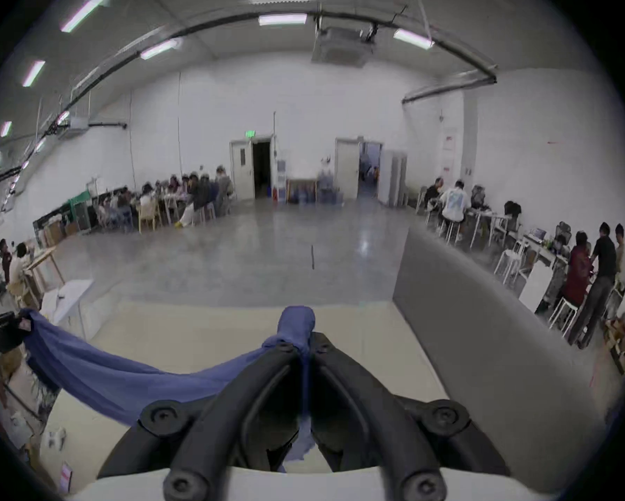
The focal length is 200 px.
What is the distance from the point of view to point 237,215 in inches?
196.32

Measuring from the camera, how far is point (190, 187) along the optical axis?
3.823 metres

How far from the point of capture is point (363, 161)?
7106 millimetres

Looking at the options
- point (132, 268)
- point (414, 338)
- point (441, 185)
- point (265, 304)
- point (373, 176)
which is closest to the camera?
point (414, 338)

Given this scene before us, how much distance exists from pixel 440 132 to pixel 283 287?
8.293 meters

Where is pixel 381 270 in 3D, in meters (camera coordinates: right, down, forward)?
(0.951, 0.273, 2.630)

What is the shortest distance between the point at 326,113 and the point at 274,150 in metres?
2.176

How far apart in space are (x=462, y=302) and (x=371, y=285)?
5.590ft

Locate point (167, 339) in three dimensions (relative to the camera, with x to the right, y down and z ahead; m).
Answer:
(-0.795, 0.491, 0.832)

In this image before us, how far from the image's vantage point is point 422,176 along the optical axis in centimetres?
671.8

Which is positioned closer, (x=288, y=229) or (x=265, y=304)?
(x=265, y=304)

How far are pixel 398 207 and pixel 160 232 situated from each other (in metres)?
7.023

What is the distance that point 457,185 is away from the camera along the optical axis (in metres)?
3.273

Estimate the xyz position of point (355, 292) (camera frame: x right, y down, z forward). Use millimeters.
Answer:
(480, 464, 2160)

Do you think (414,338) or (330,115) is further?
(330,115)

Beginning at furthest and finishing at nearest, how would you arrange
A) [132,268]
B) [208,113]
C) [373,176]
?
1. [373,176]
2. [208,113]
3. [132,268]

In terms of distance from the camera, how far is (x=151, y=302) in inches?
68.37

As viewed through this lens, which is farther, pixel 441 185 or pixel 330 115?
pixel 330 115

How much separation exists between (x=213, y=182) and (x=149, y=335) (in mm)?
4475

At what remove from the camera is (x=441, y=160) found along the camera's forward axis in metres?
6.246

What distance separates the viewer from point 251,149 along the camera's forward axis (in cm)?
589.5

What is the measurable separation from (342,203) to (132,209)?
639.5 centimetres

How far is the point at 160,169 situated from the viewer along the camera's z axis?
5.586 metres
